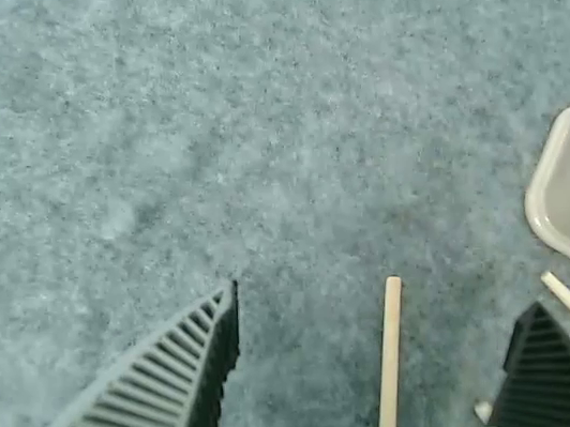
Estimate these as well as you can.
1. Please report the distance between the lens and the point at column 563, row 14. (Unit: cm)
About 21.3 cm.
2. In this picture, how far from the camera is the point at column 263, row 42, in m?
It's roughly 0.191 m from the lens.
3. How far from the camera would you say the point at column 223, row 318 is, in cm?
Approximately 11.0 cm.
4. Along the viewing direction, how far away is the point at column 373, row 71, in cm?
Roughly 19.5 cm from the viewpoint.
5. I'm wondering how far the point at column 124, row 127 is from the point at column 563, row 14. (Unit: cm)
19.1 cm
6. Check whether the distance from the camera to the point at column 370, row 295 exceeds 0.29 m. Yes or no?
No
